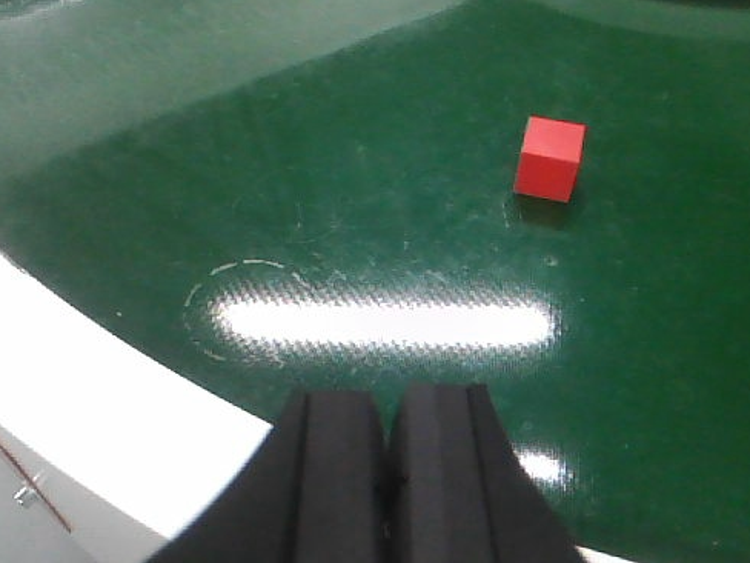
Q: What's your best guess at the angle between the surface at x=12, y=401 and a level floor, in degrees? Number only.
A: 3
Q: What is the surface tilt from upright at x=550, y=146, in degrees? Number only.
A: 87
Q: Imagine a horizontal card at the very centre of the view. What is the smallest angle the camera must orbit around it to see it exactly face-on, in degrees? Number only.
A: 39
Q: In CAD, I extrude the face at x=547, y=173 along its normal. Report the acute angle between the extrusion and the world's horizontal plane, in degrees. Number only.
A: 1
